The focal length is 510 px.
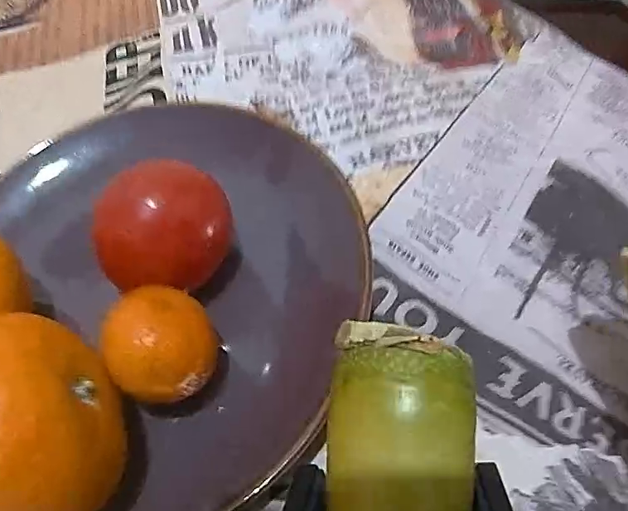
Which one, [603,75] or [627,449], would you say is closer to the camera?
[627,449]

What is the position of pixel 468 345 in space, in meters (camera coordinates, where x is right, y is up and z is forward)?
(0.056, -0.032, 0.176)

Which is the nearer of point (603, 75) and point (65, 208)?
point (65, 208)

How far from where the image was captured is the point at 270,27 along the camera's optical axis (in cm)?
33.2

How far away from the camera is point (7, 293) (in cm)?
15.1

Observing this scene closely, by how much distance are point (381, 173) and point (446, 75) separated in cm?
9.7

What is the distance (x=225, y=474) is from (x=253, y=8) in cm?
32.2

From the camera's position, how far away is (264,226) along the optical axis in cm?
20.0

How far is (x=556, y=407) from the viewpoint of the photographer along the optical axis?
0.160 meters

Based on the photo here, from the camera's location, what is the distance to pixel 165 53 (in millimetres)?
314

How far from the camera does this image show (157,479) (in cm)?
14.2

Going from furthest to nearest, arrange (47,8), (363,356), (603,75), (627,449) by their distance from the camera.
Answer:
(47,8) → (603,75) → (627,449) → (363,356)

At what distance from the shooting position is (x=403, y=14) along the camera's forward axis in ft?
1.052

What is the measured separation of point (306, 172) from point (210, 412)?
0.326 ft

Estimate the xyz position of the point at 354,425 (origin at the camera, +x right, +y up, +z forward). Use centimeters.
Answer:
(0.8, -3.4, 9.8)

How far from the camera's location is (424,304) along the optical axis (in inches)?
7.36

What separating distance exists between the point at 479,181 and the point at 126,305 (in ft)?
0.526
